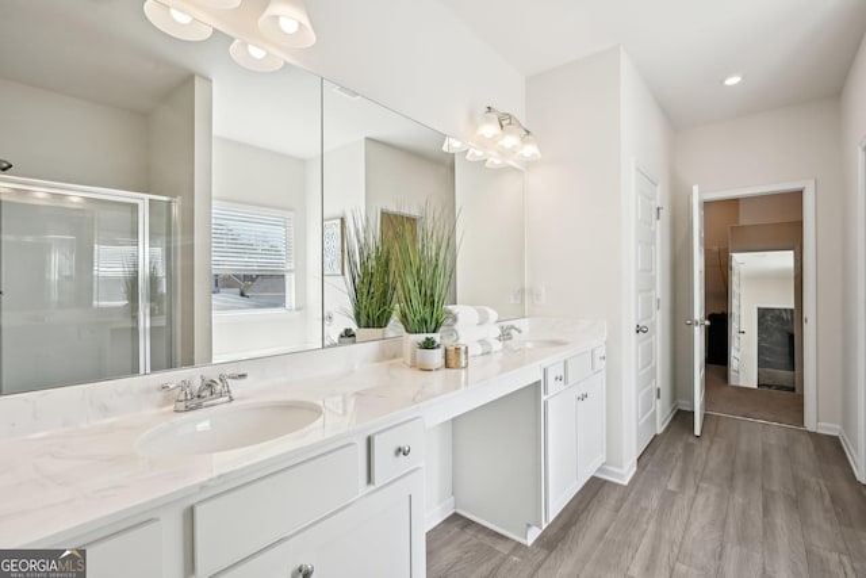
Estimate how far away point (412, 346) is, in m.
1.75
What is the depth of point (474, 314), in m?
2.04
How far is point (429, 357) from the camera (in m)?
1.67
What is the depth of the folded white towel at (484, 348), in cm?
203.8
